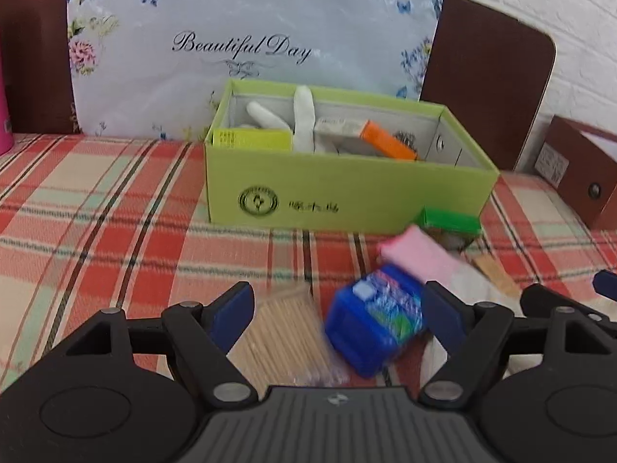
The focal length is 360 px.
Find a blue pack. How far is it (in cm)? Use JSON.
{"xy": [375, 314], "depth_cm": 21.7}
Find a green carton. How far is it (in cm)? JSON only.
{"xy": [254, 187], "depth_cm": 30.5}
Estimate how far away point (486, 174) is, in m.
0.326
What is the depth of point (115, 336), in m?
0.073
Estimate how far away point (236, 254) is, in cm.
30.3
